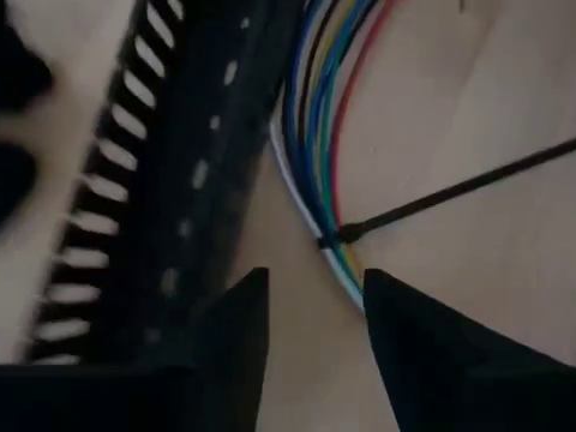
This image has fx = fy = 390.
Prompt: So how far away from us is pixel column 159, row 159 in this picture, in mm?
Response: about 176 millimetres

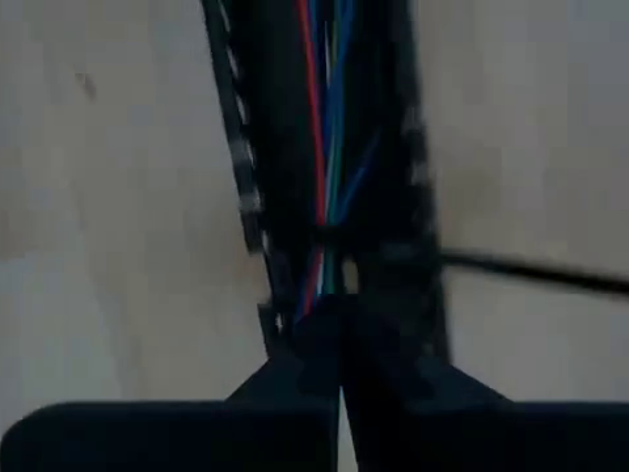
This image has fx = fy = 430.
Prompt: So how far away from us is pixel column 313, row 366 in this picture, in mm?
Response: about 67 millimetres

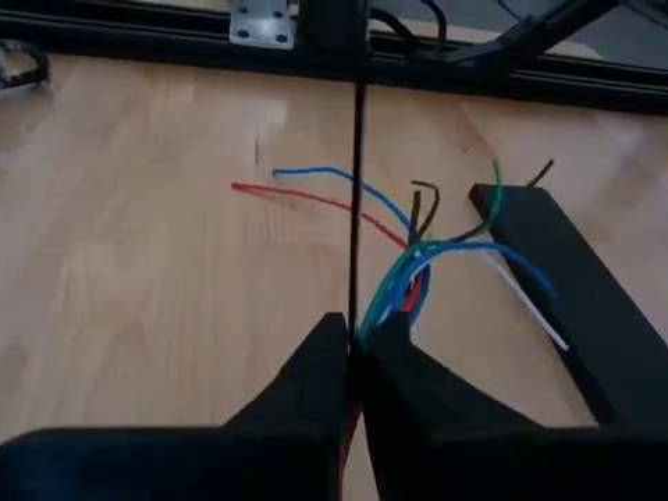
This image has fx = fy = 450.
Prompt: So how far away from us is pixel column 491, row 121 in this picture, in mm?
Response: about 375 millimetres

